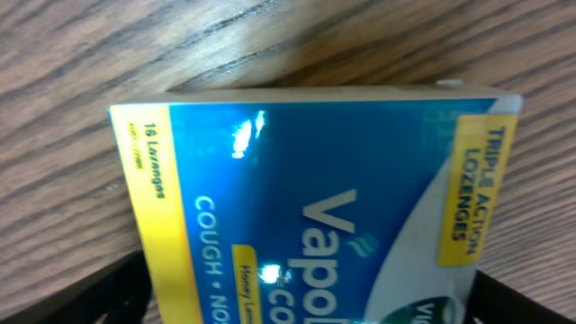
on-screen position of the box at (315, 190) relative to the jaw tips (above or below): above
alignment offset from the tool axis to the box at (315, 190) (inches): 0.3 right, then 1.6 up
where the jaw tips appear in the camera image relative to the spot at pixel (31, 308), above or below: above
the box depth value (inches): 2.4
